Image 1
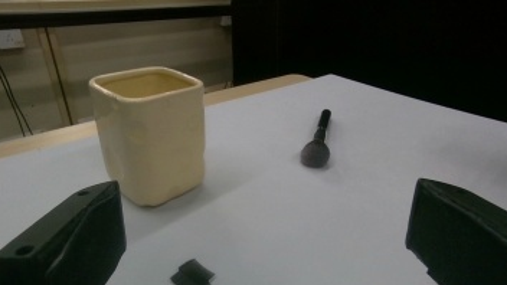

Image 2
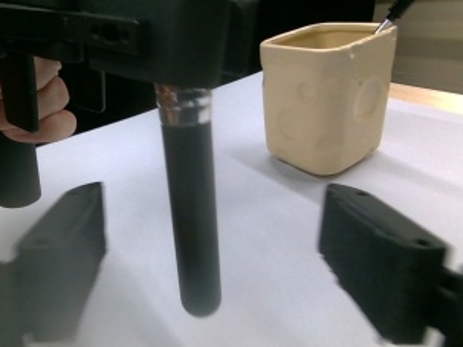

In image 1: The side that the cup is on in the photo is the left.
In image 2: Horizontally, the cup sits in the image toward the right.
